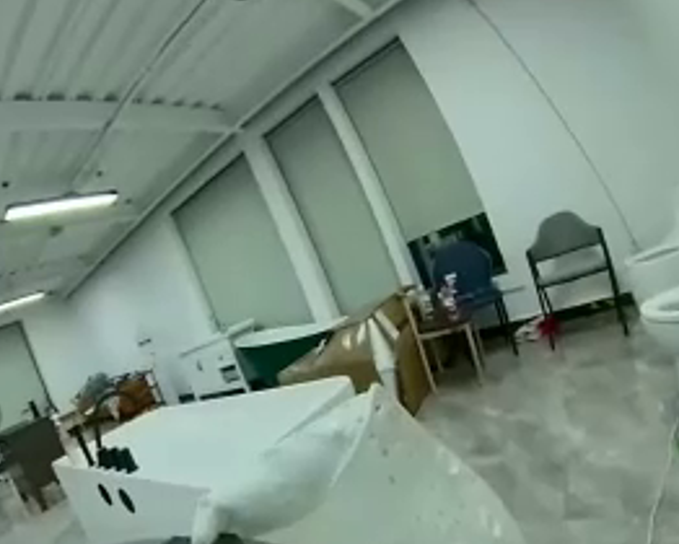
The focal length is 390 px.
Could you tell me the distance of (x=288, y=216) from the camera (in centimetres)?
409.0

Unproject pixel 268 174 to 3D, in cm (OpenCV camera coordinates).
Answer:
(-70.8, -102.7, 410.6)

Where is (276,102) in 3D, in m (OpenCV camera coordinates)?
(-0.573, -1.732, 3.933)

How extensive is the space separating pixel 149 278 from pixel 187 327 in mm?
953

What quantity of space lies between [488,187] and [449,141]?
0.517 metres

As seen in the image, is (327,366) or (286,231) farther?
(286,231)

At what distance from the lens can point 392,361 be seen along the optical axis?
2.215 m

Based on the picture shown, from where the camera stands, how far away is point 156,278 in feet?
16.846

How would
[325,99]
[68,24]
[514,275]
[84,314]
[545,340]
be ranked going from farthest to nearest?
[84,314] → [325,99] → [514,275] → [545,340] → [68,24]

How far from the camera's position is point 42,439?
2410mm

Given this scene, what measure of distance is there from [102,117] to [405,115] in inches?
98.13

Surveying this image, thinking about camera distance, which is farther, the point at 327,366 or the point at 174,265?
the point at 174,265

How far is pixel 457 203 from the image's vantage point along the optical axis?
3.478 meters

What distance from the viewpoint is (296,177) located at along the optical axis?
13.548 feet

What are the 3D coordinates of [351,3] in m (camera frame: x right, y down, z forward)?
(0.184, -2.011, 2.842)

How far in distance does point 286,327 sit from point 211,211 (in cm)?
173.2

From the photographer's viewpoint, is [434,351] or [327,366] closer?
[327,366]

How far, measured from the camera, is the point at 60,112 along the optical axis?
2.316 m

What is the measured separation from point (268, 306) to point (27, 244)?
3213 millimetres

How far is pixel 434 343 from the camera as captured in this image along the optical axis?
2.882 meters

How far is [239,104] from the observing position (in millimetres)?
3810

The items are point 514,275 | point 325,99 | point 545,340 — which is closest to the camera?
point 545,340

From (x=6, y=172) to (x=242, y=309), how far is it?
117.91 inches
